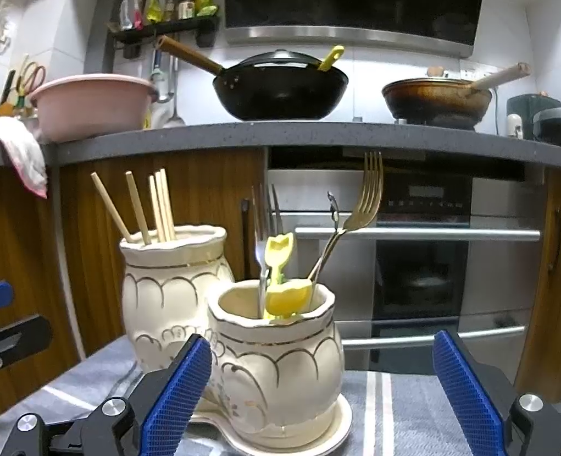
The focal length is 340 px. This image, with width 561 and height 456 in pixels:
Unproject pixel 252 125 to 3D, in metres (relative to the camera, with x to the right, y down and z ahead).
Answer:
(-0.051, -0.176, 0.563)

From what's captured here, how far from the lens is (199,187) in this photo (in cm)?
61.1

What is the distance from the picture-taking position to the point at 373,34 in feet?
3.336

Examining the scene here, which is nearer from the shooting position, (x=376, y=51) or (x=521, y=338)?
(x=521, y=338)

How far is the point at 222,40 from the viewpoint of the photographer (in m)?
1.106

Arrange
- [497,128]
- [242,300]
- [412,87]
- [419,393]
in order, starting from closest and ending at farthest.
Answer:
[242,300] → [419,393] → [412,87] → [497,128]

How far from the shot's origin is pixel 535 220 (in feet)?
1.869

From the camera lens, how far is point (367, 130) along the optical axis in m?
0.551

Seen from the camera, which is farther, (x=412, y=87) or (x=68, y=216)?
(x=412, y=87)

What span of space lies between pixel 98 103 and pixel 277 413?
24.86 inches

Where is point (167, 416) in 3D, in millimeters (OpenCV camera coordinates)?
(-32, 49, 77)

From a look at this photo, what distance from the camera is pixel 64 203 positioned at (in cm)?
63.8

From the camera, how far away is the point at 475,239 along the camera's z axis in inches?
21.60

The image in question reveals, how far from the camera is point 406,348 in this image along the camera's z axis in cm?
62.6

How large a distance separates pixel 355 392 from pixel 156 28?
4.090ft

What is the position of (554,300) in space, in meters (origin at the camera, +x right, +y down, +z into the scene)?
(0.631, 0.162, 0.585)

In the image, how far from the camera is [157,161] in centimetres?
60.9

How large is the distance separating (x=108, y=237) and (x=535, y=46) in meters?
1.631

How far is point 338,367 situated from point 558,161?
0.673 meters

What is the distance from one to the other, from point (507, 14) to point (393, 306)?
1347 millimetres

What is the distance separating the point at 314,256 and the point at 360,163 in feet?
0.663

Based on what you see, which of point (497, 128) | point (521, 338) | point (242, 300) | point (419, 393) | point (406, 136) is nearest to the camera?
point (242, 300)
